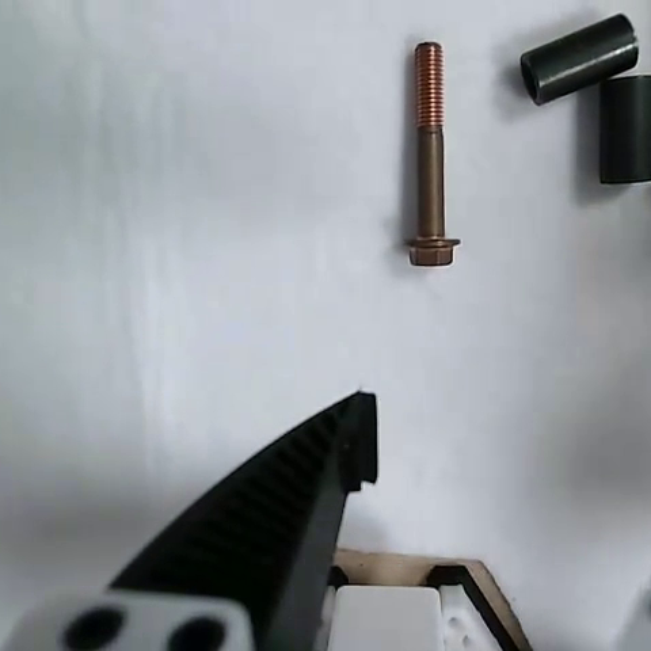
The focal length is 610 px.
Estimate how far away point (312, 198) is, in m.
0.22
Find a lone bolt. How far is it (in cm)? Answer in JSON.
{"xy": [431, 151], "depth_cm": 21.3}
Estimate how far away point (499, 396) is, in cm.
24.0
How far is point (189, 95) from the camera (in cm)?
21.2
